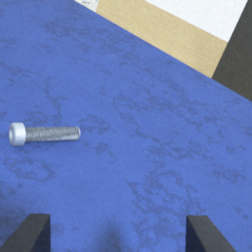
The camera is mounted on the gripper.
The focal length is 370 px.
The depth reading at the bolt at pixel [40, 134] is 24.9 cm.
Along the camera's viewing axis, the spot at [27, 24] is 45.8 cm out.
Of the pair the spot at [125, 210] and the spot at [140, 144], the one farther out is the spot at [140, 144].
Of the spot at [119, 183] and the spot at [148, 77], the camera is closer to the spot at [119, 183].
